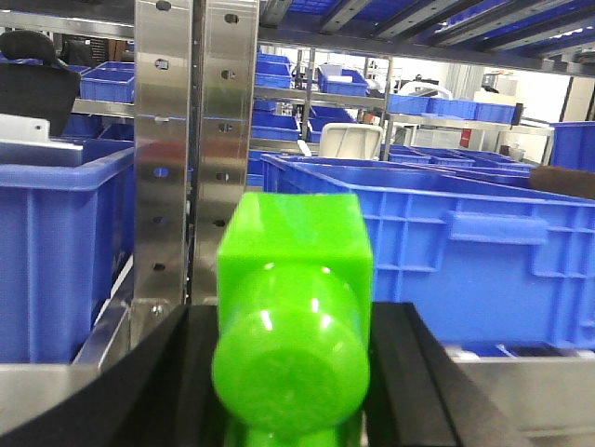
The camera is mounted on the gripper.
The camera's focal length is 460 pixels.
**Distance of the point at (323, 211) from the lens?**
~4.1 inches

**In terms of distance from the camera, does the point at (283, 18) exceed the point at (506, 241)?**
Yes

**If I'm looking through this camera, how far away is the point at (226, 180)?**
~18.6 inches

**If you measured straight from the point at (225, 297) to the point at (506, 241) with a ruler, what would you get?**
~17.4 inches

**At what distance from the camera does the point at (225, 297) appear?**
~3.4 inches

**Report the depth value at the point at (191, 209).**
~18.1 inches

